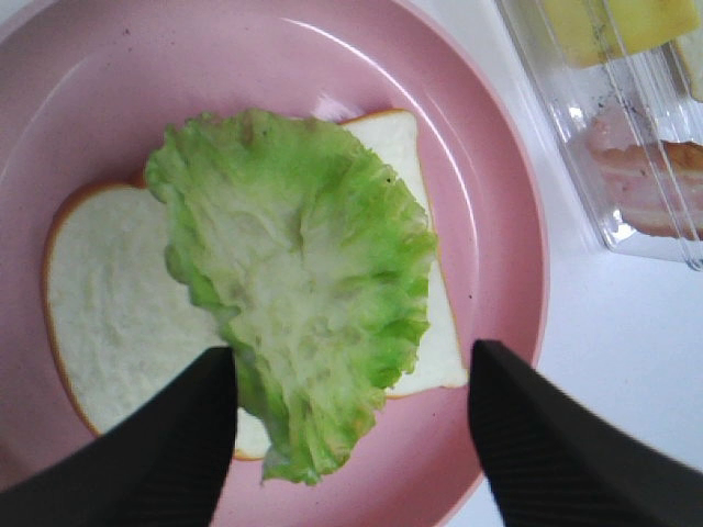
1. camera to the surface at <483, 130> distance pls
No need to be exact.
211 millimeters
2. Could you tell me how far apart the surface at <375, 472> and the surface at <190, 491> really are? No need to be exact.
134 millimeters
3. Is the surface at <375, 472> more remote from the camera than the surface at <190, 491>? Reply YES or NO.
YES
